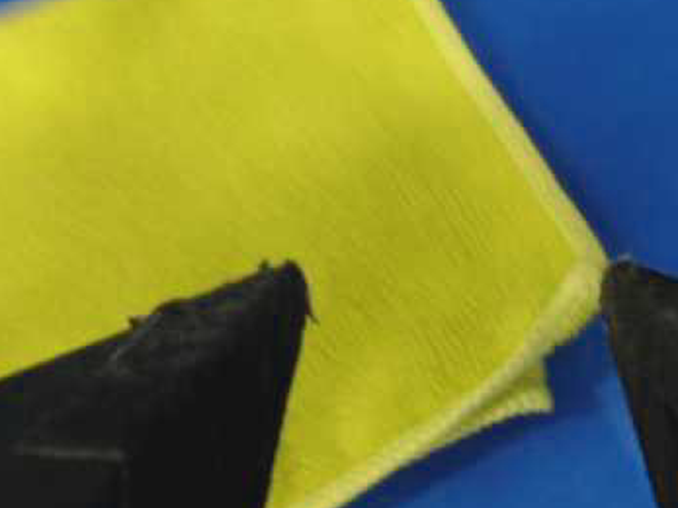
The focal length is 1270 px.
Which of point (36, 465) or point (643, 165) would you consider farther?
point (643, 165)

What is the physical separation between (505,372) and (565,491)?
0.029m

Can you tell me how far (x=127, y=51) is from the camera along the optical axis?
31.2 centimetres

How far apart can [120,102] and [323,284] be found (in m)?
0.068

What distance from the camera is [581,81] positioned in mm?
303

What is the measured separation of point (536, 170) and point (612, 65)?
0.114 feet

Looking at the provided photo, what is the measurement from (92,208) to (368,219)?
0.211 ft

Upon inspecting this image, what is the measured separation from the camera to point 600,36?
30.6 cm

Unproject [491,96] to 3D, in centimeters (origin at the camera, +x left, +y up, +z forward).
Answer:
(-3.6, 3.7, 30.1)

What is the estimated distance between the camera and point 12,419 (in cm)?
9.4

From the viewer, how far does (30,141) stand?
1.006ft

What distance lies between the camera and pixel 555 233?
0.288 m

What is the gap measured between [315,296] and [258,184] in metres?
0.031

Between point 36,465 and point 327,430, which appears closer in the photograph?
point 36,465

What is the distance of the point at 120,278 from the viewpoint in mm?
293

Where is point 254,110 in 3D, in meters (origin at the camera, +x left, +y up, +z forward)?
(0.020, 0.034, 0.304)

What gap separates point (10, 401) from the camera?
3.85 inches

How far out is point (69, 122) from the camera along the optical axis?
0.307 meters

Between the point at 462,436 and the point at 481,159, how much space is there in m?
0.065

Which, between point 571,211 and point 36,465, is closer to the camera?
point 36,465

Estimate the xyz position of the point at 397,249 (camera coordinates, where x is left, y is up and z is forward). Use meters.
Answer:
(-0.013, 0.001, 0.290)
